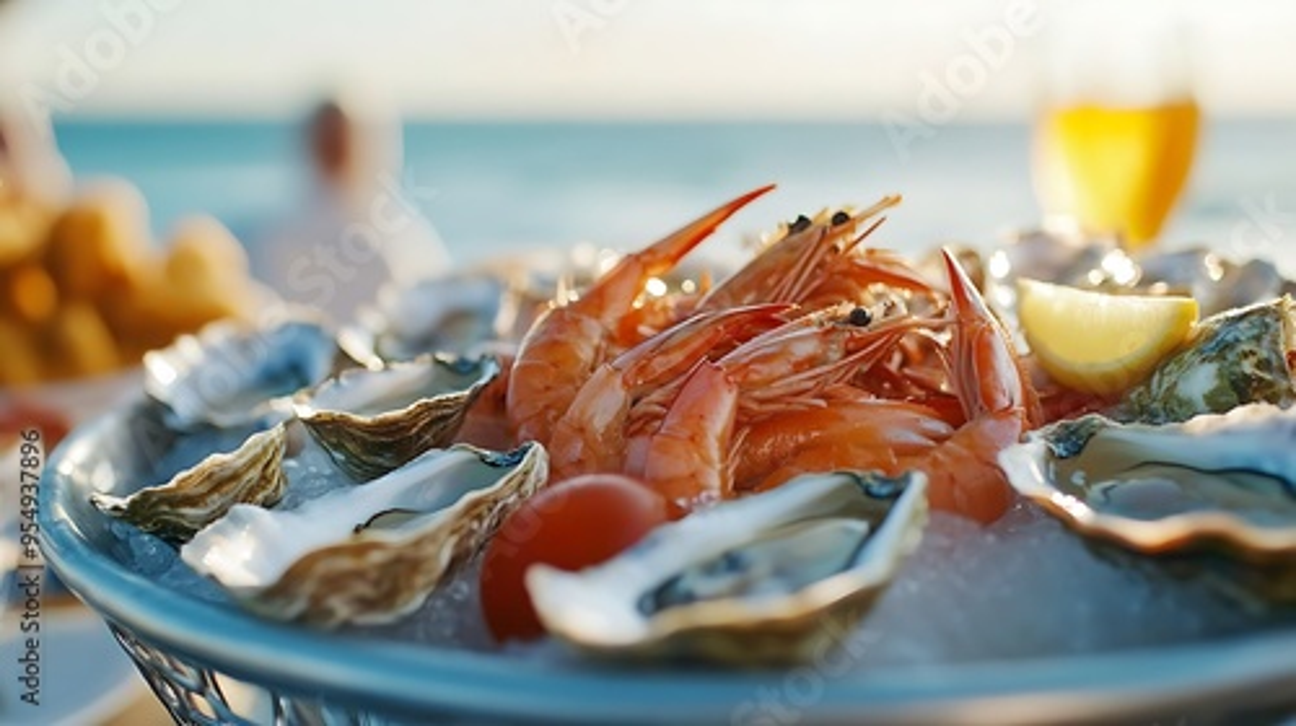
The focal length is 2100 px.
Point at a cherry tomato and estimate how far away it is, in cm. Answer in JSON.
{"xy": [561, 540], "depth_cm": 48.1}
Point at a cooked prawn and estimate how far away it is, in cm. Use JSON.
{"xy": [592, 327], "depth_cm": 59.8}
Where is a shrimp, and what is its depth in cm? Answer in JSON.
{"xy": [918, 423], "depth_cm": 54.7}
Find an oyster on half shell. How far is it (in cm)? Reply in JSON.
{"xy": [745, 576], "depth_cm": 46.1}
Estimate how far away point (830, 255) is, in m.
0.614
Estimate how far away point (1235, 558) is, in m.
0.432
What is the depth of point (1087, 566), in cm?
47.0
